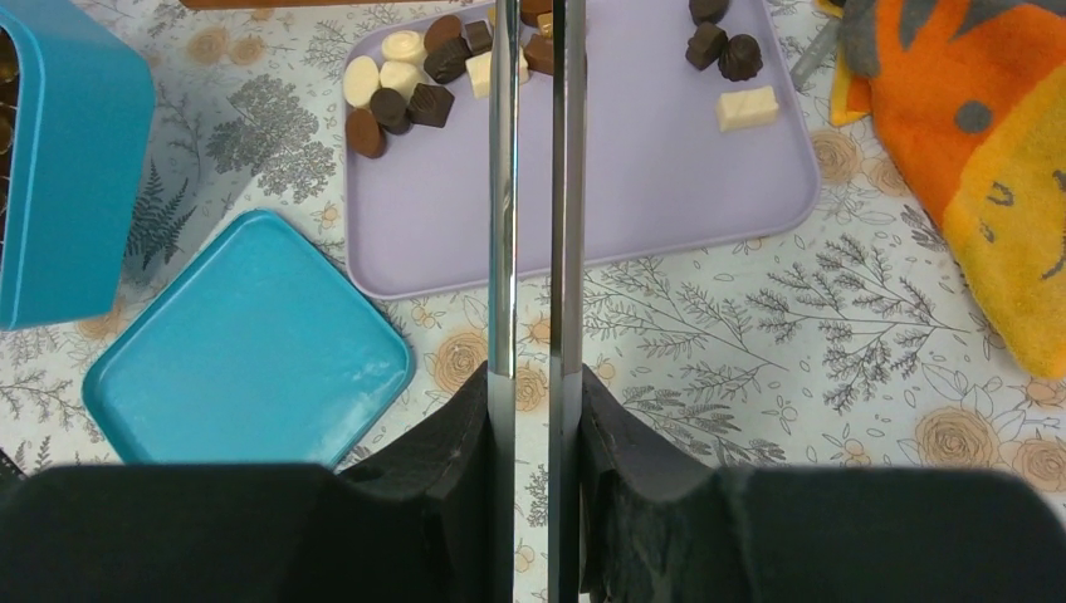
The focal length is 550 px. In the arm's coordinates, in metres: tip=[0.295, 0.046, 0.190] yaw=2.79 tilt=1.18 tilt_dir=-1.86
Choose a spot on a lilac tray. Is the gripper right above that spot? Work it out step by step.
Lilac tray: at (690, 187)
Spot straight below the gripper: (535, 374)
Offset right in the picture ≈ 0.071 m
Offset up in the picture ≈ 0.149 m
Picture right, in the arm's axes = (cos(yaw), sin(yaw)) = (cos(2.79), sin(2.79)) = (-0.939, 0.344)
Picture up, in the arm's axes = (-sin(yaw), cos(yaw)) = (-0.344, -0.939)
Move = offset right × picture right + offset up × picture up = 0.071 × (-0.939, 0.344) + 0.149 × (-0.344, -0.939) = (-0.118, -0.115) m
New position = tip + move = (0.295, 0.046) + (-0.118, -0.115) = (0.177, -0.069) m
Distance to move = √((-0.118)² + (-0.115)²) = 0.165 m
Lined up (within 0.02 m)? 0.165 ≥ 0.02, so no
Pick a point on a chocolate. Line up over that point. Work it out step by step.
Chocolate: at (742, 55)
Spot straight below the gripper: (535, 374)
Offset right in the picture ≈ 0.110 m
Offset up in the picture ≈ 0.232 m
Picture right, in the arm's axes = (cos(yaw), sin(yaw)) = (cos(2.79), sin(2.79)) = (-0.939, 0.344)
Picture up, in the arm's axes = (-sin(yaw), cos(yaw)) = (-0.344, -0.939)
Move = offset right × picture right + offset up × picture up = 0.110 × (-0.939, 0.344) + 0.232 × (-0.344, -0.939) = (-0.183, -0.180) m
New position = tip + move = (0.295, 0.046) + (-0.183, -0.180) = (0.112, -0.134) m
Distance to move = √((-0.183)² + (-0.180)²) = 0.257 m
Lined up before the move (within 0.02 m)? 0.257 ≥ 0.02, so no
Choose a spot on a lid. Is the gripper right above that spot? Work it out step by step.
Lid: at (253, 373)
Spot straight below the gripper: (535, 374)
Offset right in the picture ≈ -0.224 m
Offset up in the picture ≈ 0.038 m
Picture right, in the arm's axes = (cos(yaw), sin(yaw)) = (cos(2.79), sin(2.79)) = (-0.939, 0.344)
Picture up, in the arm's axes = (-sin(yaw), cos(yaw)) = (-0.344, -0.939)
Move = offset right × picture right + offset up × picture up = -0.224 × (-0.939, 0.344) + 0.038 × (-0.344, -0.939) = (0.197, -0.113) m
New position = tip + move = (0.295, 0.046) + (0.197, -0.113) = (0.492, -0.067) m
Distance to move = √(0.197² + (-0.113)²) = 0.227 m
Lined up (within 0.02 m)? 0.227 ≥ 0.02, so no
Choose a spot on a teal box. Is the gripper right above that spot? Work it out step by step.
Teal box: at (87, 91)
Spot straight below the gripper: (535, 374)
Offset right in the picture ≈ -0.246 m
Offset up in the picture ≈ 0.166 m
Picture right, in the arm's axes = (cos(yaw), sin(yaw)) = (cos(2.79), sin(2.79)) = (-0.939, 0.344)
Picture up, in the arm's axes = (-sin(yaw), cos(yaw)) = (-0.344, -0.939)
Move = offset right × picture right + offset up × picture up = -0.246 × (-0.939, 0.344) + 0.166 × (-0.344, -0.939) = (0.174, -0.240) m
New position = tip + move = (0.295, 0.046) + (0.174, -0.240) = (0.469, -0.194) m
Distance to move = √(0.174² + (-0.240)²) = 0.296 m
Lined up (within 0.02 m)? 0.296 ≥ 0.02, so no
